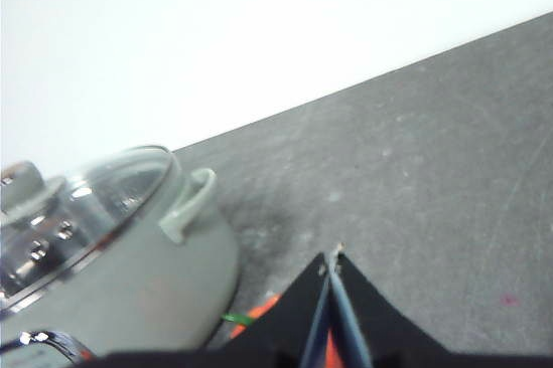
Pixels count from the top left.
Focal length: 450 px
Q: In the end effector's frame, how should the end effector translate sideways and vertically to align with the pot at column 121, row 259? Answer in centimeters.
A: 14.8 left / 10.1 down
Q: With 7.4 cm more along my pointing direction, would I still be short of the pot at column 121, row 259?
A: yes
